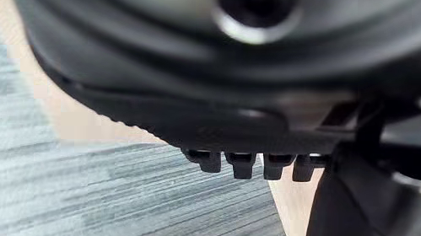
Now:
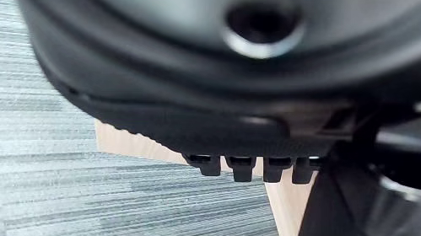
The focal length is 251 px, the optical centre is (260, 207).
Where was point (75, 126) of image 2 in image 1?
[33, 110]
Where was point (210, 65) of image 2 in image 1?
moved
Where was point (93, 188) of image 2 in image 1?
[67, 182]
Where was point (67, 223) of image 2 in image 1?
[47, 225]
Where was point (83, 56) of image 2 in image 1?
moved
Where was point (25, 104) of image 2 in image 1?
out of view
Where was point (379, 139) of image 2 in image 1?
moved
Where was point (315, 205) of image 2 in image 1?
on the gripper
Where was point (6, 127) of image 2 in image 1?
out of view
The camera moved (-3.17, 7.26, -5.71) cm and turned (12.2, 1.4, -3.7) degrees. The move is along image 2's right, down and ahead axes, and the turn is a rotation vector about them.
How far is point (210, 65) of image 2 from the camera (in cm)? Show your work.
In image 1: it moved, so can't triangulate
Depth by eye ≈ 4.2 cm
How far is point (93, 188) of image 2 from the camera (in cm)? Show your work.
In image 1: (67, 182)
Lens distortion: small
Without the rotation = (67, 182) rotated by (-12.2, -1.4, 3.7) degrees = (58, 223)
Disparity in x = 58 - 93 = -35 px
Pixels from centre = 58 - 260 = -202 px
Depth = (focal length · move right - pixels from centre · move ahead) / disparity = (251 · (-3.17) - (-202) · (-5.71)) / (-35) = (-795.67 - 1153.42) / (-35) = -1949.09 / (-35) = 55.7 cm
